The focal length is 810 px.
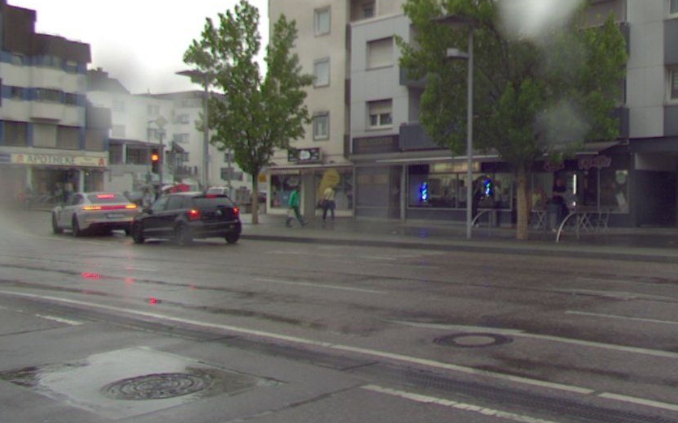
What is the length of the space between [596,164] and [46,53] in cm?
5966

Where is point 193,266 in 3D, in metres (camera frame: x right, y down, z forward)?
(-3.12, 1.15, 18.53)

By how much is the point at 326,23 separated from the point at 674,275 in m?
32.2

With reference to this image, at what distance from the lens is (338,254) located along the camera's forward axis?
68.0 ft

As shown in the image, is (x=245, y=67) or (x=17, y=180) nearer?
(x=245, y=67)

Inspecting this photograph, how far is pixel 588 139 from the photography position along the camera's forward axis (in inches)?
881

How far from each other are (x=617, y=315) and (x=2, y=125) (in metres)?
71.6

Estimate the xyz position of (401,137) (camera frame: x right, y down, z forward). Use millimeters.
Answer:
(2781, -3155, 35262)

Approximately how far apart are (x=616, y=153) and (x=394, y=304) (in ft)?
60.1

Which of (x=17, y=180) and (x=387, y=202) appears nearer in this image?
(x=387, y=202)

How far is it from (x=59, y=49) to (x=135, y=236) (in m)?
56.7

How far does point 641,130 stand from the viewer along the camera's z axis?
25904 mm

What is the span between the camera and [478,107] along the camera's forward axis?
1022 inches

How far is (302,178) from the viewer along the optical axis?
44.8 metres

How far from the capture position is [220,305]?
37.5ft

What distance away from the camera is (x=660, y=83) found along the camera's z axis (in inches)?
997

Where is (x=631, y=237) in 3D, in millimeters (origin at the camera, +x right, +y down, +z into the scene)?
(9938, 898, 26488)

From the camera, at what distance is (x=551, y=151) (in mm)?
24073

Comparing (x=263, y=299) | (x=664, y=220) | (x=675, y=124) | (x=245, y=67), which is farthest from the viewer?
(x=245, y=67)

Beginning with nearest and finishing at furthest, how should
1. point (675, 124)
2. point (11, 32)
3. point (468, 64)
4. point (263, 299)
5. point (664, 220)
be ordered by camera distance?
point (263, 299) → point (468, 64) → point (675, 124) → point (664, 220) → point (11, 32)

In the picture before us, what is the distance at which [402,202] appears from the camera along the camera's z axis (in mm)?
36983

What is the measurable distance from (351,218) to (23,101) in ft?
141

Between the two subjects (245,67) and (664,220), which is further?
(245,67)
